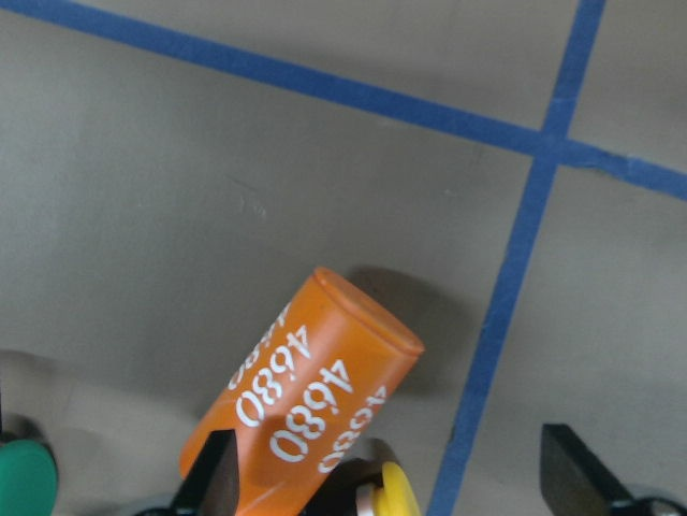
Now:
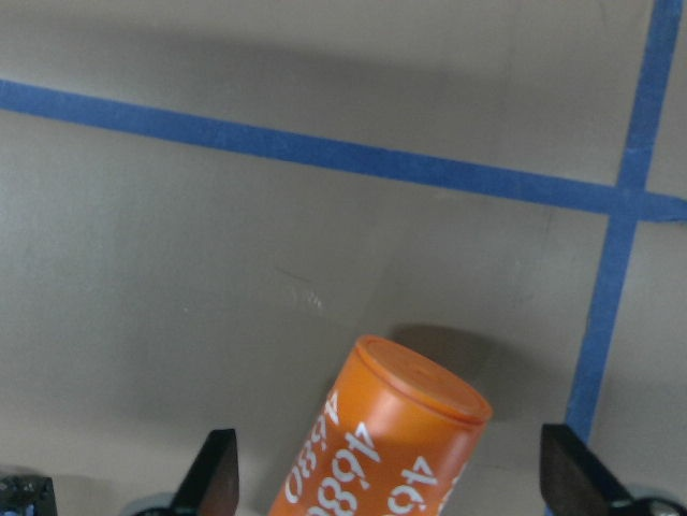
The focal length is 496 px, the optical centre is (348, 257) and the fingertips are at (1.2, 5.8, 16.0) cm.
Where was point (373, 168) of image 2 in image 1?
[323, 92]
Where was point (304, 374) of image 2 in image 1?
[248, 285]
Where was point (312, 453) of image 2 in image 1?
[257, 350]
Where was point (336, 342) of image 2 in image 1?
[278, 255]
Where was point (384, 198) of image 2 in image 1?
[332, 121]
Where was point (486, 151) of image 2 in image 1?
[428, 87]
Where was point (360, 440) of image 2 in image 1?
[298, 339]
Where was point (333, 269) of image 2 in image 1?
[280, 182]
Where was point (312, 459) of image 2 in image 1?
[256, 354]
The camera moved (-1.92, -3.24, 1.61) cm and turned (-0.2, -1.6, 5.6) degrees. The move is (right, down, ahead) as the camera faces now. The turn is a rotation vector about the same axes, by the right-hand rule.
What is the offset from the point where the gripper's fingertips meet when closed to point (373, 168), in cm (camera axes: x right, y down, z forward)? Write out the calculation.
In image 1: (323, 92)
Lens distortion: small
Without the rotation = (323, 92) rotated by (0.2, 1.6, -5.6) degrees = (321, 93)
Shift in y = 93 - 168 = -75 px
Pixels from centre = 93 - 257 = -164 px
Depth = (focal length * move down - pixels from centre * move ahead) / shift = (496 * (-3.24) - (-164) * 1.61) / (-75) = (-1607.04 - (-264.04)) / (-75) = -1343 / (-75) = 17.9 cm
Right of the camera = (x - centre x) * depth / focal length = (373 - 348) * 17.9 / 496 = 0.9 cm
Down from the camera = (y - centre y) * depth / focal length = (168 - 257) * 17.9 / 496 = -3.2 cm
Offset = (right, down, depth) - fingertips = (0.9, -3.2, 17.9) - (1.2, 5.8, 16.0) = (-0.3, -9.0, 1.9) cm
Would the fingertips close on that exact spot? no
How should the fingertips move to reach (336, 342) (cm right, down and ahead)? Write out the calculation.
In image 1: (278, 255)
Lens distortion: small
Without the rotation = (278, 255) rotated by (0.2, 1.6, -5.6) degrees = (292, 259)
Shift in y = 259 - 342 = -83 px
Pixels from centre = 259 - 257 = 2 px
Depth = (focal length * move down - pixels from centre * move ahead) / shift = (496 * (-3.24) - 2 * 1.61) / (-83) = (-1607.04 - 3.22) / (-83) = -1610.26 / (-83) = 19.4 cm
Right of the camera = (x - centre x) * depth / focal length = (336 - 348) * 19.4 / 496 = -0.5 cm
Down from the camera = (y - centre y) * depth / focal length = (342 - 257) * 19.4 / 496 = 3.3 cm
Offset = (right, down, depth) - fingertips = (-0.5, 3.3, 19.4) - (1.2, 5.8, 16.0) = (-1.7, -2.5, 3.4) cm
Would the fingertips close on that exact spot? no
